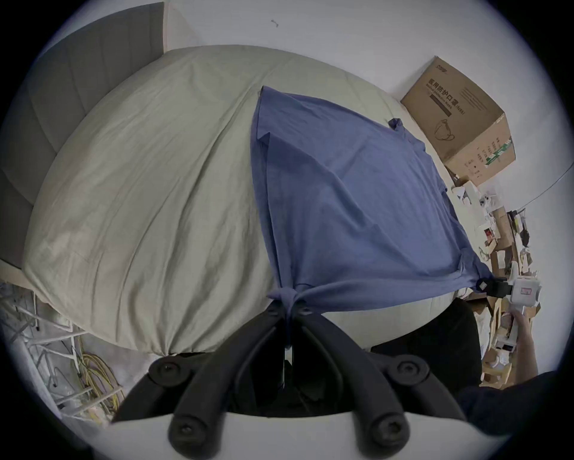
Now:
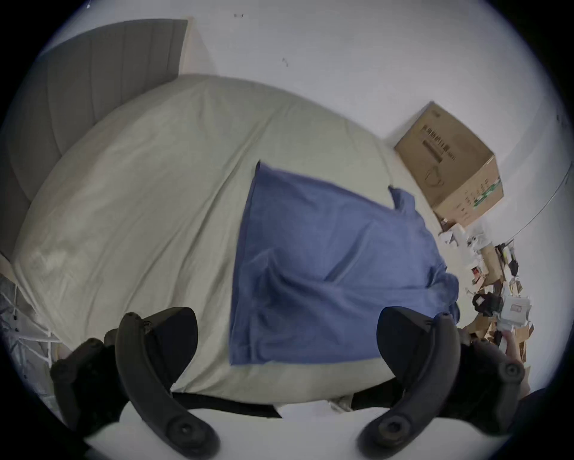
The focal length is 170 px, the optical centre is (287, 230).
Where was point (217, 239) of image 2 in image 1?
[217, 184]
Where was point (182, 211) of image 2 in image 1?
[180, 164]
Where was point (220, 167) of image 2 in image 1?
[216, 120]
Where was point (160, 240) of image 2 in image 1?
[159, 195]
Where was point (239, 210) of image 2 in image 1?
[239, 155]
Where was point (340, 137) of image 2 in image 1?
[341, 87]
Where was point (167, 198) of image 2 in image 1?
[165, 156]
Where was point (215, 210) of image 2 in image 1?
[213, 158]
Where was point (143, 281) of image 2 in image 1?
[144, 237]
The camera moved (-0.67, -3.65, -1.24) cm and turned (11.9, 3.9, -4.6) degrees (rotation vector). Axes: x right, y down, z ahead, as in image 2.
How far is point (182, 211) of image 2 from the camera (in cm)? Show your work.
Match in image 1: (180, 164)
Lens distortion: too large to triangulate
Depth by eye ≈ 21.9 cm
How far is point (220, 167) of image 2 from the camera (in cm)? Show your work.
Match in image 1: (216, 120)
Lens distortion: too large to triangulate
Depth by eye ≈ 28.6 cm
